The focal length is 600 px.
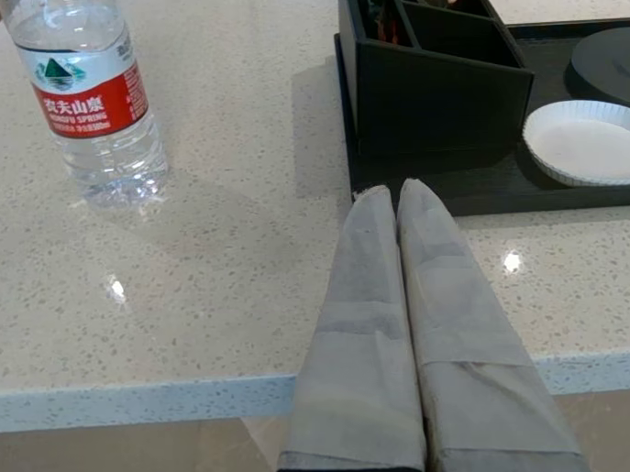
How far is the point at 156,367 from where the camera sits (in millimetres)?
321

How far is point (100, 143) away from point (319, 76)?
230mm

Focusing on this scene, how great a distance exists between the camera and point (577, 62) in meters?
0.490

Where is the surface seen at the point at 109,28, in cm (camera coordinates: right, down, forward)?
(-11.5, -11.7, 34.3)

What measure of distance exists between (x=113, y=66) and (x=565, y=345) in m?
0.298

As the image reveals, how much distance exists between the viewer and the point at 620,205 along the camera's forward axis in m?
0.386

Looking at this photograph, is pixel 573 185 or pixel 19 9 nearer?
pixel 19 9

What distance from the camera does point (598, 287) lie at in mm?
339

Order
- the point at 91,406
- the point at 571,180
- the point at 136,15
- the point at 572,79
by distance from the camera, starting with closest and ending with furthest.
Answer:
1. the point at 91,406
2. the point at 571,180
3. the point at 572,79
4. the point at 136,15

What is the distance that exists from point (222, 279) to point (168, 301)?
34mm

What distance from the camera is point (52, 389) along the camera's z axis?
317mm

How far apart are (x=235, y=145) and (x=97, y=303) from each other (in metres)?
0.168

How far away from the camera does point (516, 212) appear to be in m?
0.385

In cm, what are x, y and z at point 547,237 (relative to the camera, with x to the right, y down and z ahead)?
(14.8, 0.1, 37.1)

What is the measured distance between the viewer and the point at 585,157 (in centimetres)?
41.9

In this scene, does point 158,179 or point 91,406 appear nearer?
point 91,406

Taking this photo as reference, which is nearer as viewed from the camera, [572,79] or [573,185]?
[573,185]

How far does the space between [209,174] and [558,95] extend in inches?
11.37

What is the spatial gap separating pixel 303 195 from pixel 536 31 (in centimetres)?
30.5

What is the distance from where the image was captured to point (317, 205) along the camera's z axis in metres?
0.407

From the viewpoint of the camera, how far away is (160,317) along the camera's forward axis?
34.6 centimetres

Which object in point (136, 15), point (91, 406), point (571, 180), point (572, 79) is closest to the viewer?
point (91, 406)

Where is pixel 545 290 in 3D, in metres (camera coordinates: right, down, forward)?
(0.134, 0.032, 0.341)
